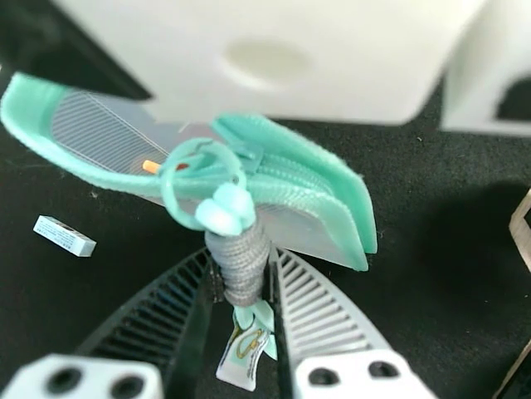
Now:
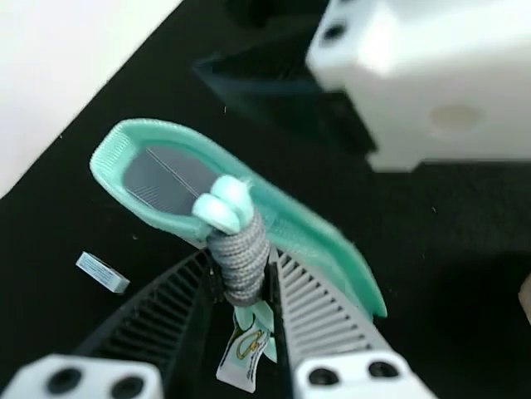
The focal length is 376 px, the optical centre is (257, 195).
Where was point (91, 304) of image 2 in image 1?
[57, 270]
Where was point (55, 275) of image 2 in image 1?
[13, 242]
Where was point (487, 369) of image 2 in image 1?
[476, 304]
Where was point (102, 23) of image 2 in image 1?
out of view
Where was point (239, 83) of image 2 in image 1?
moved
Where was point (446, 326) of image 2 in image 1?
[433, 263]
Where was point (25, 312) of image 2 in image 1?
out of view
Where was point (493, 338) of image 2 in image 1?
[482, 273]
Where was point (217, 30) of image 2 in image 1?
out of view
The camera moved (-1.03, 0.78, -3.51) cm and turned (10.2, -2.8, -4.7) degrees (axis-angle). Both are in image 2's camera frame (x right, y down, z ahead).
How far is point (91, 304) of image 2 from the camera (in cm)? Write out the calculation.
In image 1: (57, 270)
Lens distortion: small
Without the rotation = (57, 270) rotated by (-10.2, 2.8, 4.7) degrees = (63, 323)
Parallax in x = 63 − 91 = -28 px
Pixels from centre = 63 − 257 = -194 px
Depth = (focal length × move right − pixels from centre × move ahead) ÷ parallax = (376 × (-1.03) − (-194) × (-3.51)) ÷ (-28) = (-387.28 − 680.94) ÷ (-28) = -1068.22 ÷ (-28) = 38.2 cm
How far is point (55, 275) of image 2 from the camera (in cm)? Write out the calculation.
In image 1: (13, 242)
Lens distortion: small
Without the rotation = (13, 242) rotated by (-10.2, 2.8, 4.7) degrees = (25, 290)
Parallax in x = 25 − 55 = -30 px
Pixels from centre = 25 − 257 = -232 px
Depth = (focal length × move right − pixels from centre × move ahead) ÷ parallax = (376 × (-1.03) − (-232) × (-3.51)) ÷ (-30) = (-387.28 − 814.32) ÷ (-30) = -1201.6 ÷ (-30) = 40.1 cm
